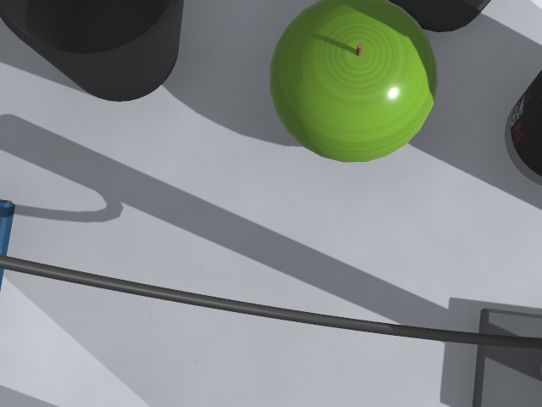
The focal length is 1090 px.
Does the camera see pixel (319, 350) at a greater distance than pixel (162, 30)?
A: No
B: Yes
B

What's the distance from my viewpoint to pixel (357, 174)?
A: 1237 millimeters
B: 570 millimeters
B

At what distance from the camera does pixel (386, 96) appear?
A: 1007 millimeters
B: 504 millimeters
B

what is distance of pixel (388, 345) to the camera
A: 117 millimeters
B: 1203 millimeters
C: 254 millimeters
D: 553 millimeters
D

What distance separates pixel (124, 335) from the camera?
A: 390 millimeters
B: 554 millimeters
B

